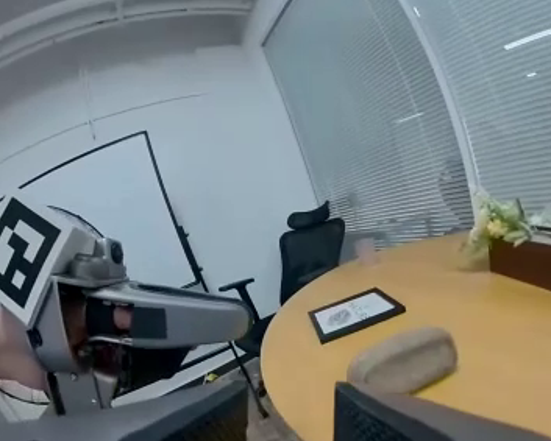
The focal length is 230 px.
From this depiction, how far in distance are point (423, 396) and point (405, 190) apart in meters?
1.07

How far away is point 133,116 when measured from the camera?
5.123 feet

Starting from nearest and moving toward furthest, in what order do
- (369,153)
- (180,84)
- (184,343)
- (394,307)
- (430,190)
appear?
1. (184,343)
2. (394,307)
3. (430,190)
4. (369,153)
5. (180,84)

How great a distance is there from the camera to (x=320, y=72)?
1345 millimetres

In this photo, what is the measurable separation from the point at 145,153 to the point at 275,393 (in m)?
1.29

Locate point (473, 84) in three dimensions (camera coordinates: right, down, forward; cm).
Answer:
(70.6, -53.9, 67.6)

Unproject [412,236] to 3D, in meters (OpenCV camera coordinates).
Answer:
(0.718, 0.061, 1.129)

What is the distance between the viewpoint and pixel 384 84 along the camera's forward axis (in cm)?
103.0

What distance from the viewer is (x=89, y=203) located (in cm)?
108.4

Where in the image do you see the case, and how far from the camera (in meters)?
(401,359), 0.241 meters

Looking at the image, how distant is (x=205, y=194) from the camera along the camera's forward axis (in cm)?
164.0

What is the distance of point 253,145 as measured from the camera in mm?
1791

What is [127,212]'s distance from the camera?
3.752ft

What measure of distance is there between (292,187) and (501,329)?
163.5cm

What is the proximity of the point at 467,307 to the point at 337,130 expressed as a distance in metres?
1.25

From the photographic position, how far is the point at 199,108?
1719 millimetres

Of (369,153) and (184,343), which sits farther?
(369,153)

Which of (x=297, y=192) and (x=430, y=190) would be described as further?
(x=297, y=192)
